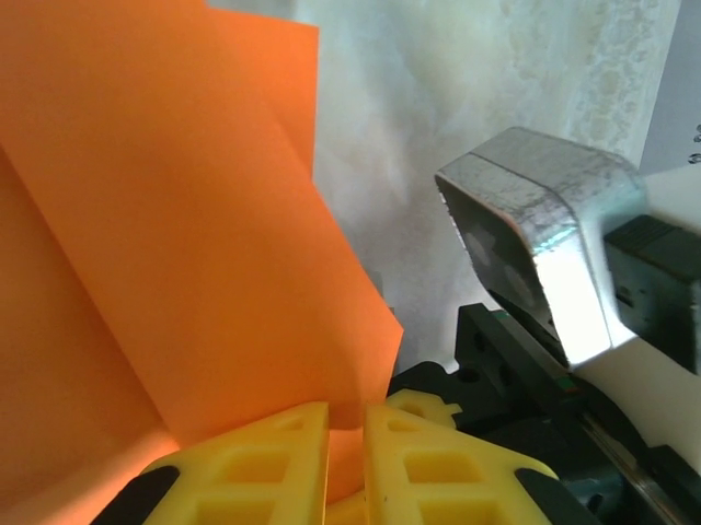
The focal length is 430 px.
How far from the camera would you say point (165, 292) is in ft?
0.247

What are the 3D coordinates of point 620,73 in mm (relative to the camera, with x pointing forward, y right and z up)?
(315, 205, 143)

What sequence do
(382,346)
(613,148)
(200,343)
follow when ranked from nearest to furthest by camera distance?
(200,343) → (382,346) → (613,148)

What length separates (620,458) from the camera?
87 millimetres

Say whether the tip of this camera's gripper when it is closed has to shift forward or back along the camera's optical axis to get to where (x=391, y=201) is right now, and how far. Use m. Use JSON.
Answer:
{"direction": "forward", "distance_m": 0.041}

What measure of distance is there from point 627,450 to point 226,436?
0.081m

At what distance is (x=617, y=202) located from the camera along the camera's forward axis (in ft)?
0.233

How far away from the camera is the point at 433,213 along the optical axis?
156 mm

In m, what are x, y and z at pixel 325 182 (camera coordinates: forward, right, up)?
(0.111, -0.005, 0.022)

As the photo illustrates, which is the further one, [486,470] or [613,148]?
[613,148]

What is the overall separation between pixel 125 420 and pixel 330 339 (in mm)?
41

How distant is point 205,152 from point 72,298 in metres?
0.032

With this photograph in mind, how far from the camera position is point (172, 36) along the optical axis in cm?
6.8

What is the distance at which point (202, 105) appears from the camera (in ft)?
0.236

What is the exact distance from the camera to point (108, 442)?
7.7cm

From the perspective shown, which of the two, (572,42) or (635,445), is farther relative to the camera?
(572,42)

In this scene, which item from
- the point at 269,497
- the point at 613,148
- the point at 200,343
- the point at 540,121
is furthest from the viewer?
the point at 613,148

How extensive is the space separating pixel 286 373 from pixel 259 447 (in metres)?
0.017

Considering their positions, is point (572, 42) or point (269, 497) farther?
point (572, 42)

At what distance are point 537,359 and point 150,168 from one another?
102 millimetres

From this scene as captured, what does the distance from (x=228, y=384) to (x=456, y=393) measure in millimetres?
58

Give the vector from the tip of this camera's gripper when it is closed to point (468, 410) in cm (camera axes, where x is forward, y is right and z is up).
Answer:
(0.9, 2.9, 0.0)

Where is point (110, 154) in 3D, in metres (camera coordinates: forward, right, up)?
(0.066, -0.036, 0.017)

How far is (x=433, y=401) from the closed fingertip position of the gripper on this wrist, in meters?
0.024

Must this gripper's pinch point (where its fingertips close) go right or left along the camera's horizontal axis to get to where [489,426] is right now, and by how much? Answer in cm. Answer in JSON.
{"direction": "right", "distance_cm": 3.3}

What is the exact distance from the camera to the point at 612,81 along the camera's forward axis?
0.304 m

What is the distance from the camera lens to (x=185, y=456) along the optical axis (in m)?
0.067
